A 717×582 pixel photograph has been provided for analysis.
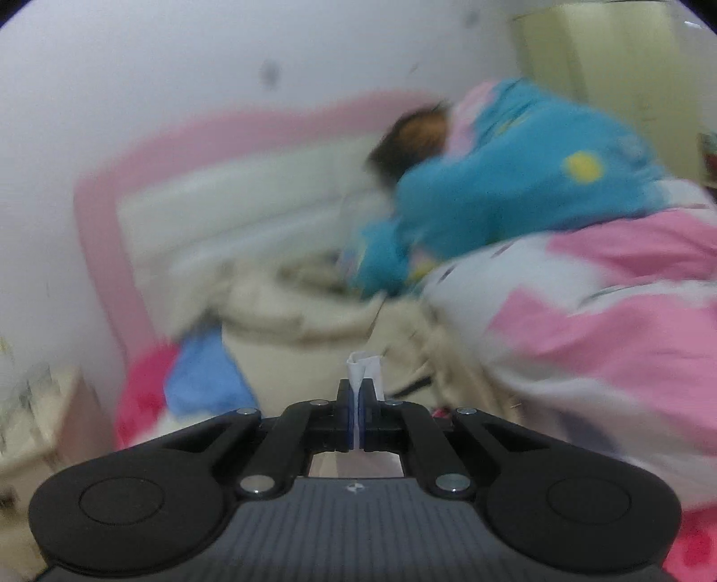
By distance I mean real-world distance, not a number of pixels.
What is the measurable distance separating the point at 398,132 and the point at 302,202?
1.093 ft

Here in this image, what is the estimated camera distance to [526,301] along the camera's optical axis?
1.015 ft

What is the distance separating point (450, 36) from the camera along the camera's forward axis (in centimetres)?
108.4

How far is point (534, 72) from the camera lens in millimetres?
1325

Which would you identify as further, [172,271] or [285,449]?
[172,271]

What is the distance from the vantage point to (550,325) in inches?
10.88

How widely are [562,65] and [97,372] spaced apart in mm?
2367

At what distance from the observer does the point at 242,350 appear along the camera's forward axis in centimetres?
38.3

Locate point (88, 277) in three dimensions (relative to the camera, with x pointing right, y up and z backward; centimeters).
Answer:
(-70.2, 8.3, -67.3)

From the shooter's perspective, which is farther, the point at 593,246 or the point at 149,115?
the point at 149,115

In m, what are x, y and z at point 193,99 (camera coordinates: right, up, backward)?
(-0.442, 0.572, -0.706)

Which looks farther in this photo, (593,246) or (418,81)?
(418,81)

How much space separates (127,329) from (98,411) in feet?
0.906

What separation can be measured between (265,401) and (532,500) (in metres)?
0.343

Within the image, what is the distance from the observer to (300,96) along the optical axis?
0.854 m

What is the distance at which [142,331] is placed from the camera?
0.764 metres

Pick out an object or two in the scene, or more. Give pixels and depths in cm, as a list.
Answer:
- pink-edged headboard [112,215]: 66.1 cm
- pink-and-white patchwork quilt [583,314]: 25.5 cm

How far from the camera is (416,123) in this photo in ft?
2.651
